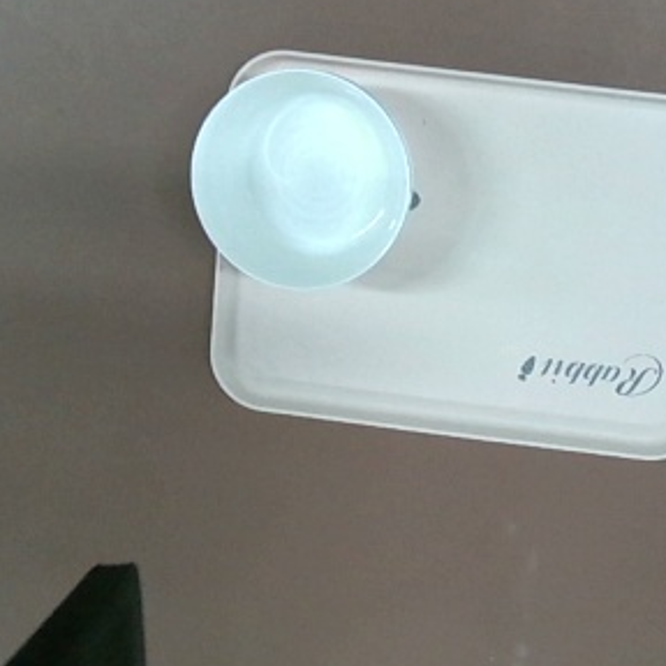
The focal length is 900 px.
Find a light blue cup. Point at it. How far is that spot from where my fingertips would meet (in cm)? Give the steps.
Where the fingertips would meet: pixel (411, 577), depth ≈ 16.4 cm
Light blue cup: pixel (304, 183), depth ≈ 52.1 cm
Ahead = object depth - fingertip depth = 52.1 - 16.4 = 35.7 cm
Right of the fingertips ≈ -8.5 cm
Down from the fingertips ≈ -9.4 cm
Distance = sqrt(ahead^2 + right^2 + down^2) = sqrt(35.7^2 + (-8.5)^2 + (-9.4)^2) = 37.9 cm
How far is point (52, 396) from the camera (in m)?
0.571
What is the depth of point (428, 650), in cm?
58.6
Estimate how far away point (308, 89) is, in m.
0.496
